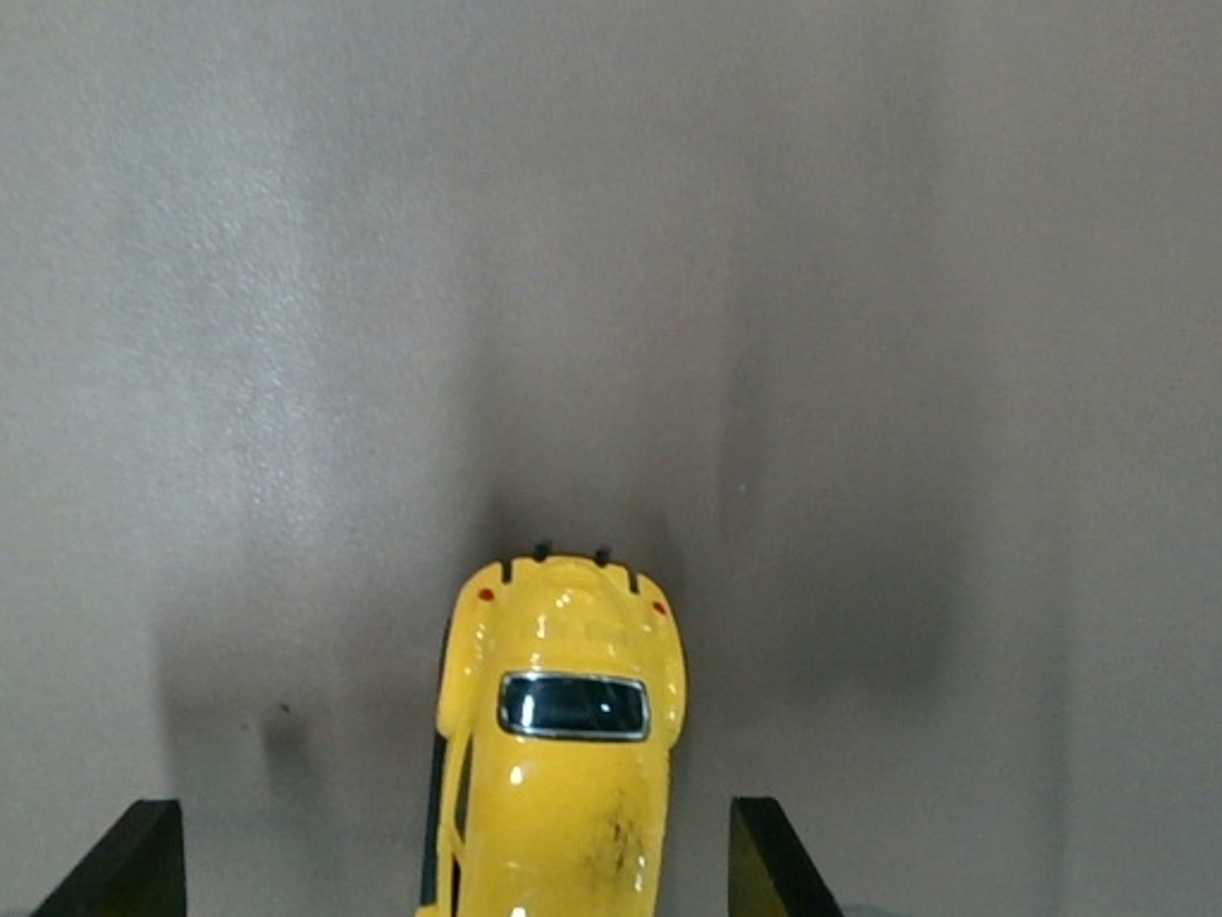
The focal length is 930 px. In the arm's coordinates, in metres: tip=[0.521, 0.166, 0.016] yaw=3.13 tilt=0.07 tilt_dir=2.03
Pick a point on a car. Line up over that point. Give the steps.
Car: at (559, 837)
Spot straight below the gripper: (457, 816)
Error right in the picture ~ 0.017 m
Error up in the picture ~ 0.005 m, ignoring height (the point only appears below the landing spot because of the viewpoint)
Picture right, in the arm's axes = (cos(yaw), sin(yaw)) = (cos(3.13), sin(3.13)) = (-1.000, 0.012)
Picture up, in the arm's axes = (-sin(yaw), cos(yaw)) = (-0.012, -1.000)
Move = error right * picture right + error up * picture up = 0.017 * (-1.000, 0.012) + 0.005 * (-0.012, -1.000) = (-0.017, -0.005) m
Goal = tip + move = (0.521, 0.166) + (-0.017, -0.005) = (0.504, 0.161) m
Length of the move = sqrt((-0.017)**2 + (-0.005)**2) = 0.018 m
Lined up before moving (within 0.02 m)? 0.018 < 0.02, so yes
